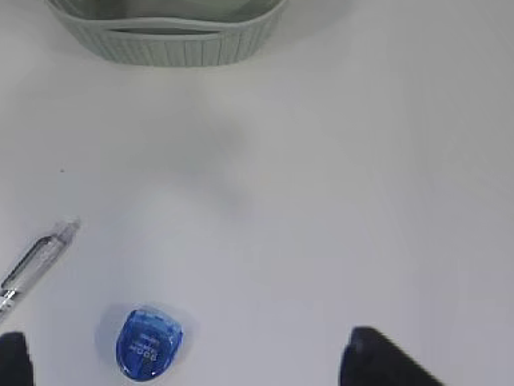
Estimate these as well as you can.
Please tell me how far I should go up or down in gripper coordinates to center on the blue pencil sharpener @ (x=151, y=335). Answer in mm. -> The TCP, moving up or down in the gripper's own frame to center on the blue pencil sharpener @ (x=151, y=335), needs to go 162 mm down.
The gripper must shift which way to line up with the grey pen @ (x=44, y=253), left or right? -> To bring the tool in line with the grey pen @ (x=44, y=253), nudge it left.
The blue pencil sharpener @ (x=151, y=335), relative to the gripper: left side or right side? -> To line up with the blue pencil sharpener @ (x=151, y=335), the gripper must shift left.
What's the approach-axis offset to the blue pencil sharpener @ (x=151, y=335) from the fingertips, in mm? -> Counting only the direction the gripper points, the blue pencil sharpener @ (x=151, y=335) is ahead of the jaw tips by 235 mm.
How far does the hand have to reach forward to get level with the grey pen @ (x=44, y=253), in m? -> Ignoring sideways offset, the grey pen @ (x=44, y=253) is ahead of the fingertips along the approach axis by 0.277 m.
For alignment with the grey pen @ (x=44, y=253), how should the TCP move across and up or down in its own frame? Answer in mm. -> In the gripper's own frame, pointing the fingers straight at the grey pen @ (x=44, y=253) calls for a shift of 83 mm left and 126 mm down.
